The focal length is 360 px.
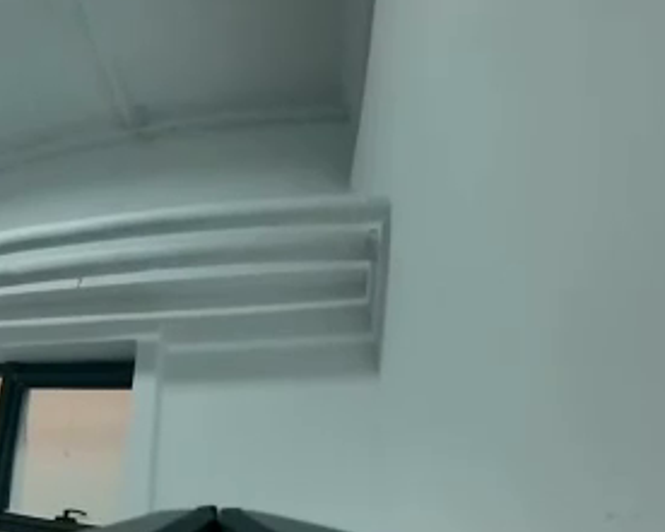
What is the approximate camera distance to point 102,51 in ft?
5.55

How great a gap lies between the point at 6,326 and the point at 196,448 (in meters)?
1.23

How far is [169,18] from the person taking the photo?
168.7 cm

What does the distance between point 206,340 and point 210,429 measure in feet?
1.29

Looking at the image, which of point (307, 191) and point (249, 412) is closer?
point (249, 412)

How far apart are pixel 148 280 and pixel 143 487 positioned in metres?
0.89

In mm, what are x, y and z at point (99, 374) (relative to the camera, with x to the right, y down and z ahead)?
(-1169, 540, 1541)

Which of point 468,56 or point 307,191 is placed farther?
point 307,191

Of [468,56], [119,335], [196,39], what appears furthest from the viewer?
[196,39]

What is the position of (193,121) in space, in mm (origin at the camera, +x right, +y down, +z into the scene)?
(-794, -909, 2081)

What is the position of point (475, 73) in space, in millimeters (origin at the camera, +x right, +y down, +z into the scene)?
(309, -398, 753)

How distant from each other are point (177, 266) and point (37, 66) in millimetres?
1642

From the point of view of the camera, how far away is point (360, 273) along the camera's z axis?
5.489 ft

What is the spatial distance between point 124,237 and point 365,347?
3.503ft

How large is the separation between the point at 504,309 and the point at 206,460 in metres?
1.15

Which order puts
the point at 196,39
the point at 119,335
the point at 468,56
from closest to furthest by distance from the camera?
the point at 468,56
the point at 119,335
the point at 196,39

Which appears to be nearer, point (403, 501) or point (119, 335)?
point (403, 501)

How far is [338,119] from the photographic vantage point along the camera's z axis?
2205 mm

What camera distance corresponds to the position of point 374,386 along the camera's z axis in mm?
1467

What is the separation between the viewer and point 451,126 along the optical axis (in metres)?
0.89

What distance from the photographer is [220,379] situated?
140.2 centimetres

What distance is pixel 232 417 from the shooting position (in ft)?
4.33

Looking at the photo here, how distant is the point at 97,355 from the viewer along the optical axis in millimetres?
1497
